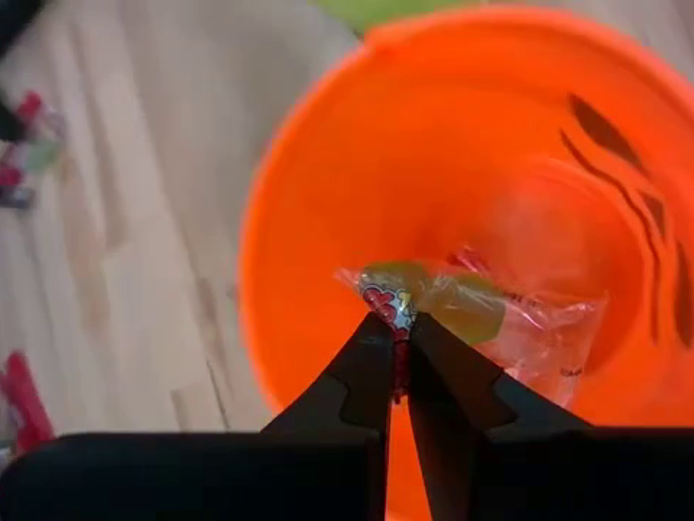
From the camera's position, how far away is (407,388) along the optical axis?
0.315ft

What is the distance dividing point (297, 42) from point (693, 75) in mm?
225

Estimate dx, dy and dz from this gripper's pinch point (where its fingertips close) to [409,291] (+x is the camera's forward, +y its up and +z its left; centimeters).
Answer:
(0.4, 1.1, -0.1)

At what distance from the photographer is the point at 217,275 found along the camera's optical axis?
1.088 ft

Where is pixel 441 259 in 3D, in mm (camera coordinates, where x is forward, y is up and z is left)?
(241, 0, -49)

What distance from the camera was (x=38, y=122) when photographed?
470mm

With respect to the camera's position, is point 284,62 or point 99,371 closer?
point 284,62

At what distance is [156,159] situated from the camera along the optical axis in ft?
1.228

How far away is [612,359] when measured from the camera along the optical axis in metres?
0.197

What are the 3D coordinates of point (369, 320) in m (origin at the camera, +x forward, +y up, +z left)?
(0.099, -0.013, -0.005)

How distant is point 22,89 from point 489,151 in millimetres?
509

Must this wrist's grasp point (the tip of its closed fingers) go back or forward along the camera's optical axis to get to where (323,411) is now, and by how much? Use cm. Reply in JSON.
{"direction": "back", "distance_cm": 4.7}

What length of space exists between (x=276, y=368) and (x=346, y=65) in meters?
0.102

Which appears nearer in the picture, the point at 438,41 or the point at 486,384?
the point at 486,384

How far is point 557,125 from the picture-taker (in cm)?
17.2

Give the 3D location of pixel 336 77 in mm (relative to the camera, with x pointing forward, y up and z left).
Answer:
(151, 59, 3)

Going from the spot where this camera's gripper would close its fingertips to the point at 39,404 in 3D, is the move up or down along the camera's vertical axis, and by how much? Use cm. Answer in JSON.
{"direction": "down", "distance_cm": 11.2}

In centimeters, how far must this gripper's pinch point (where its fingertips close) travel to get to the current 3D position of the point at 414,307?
0.8

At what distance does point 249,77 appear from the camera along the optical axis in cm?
33.0

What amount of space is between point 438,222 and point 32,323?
412 millimetres

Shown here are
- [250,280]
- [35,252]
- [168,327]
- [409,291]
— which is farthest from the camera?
[35,252]

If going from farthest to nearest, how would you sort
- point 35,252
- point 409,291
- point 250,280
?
point 35,252 → point 250,280 → point 409,291

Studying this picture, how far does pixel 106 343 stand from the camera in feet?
1.282

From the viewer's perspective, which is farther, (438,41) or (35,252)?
(35,252)

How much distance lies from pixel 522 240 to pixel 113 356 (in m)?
0.329

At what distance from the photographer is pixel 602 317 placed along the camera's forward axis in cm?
20.2

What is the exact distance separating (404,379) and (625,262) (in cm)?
15.1
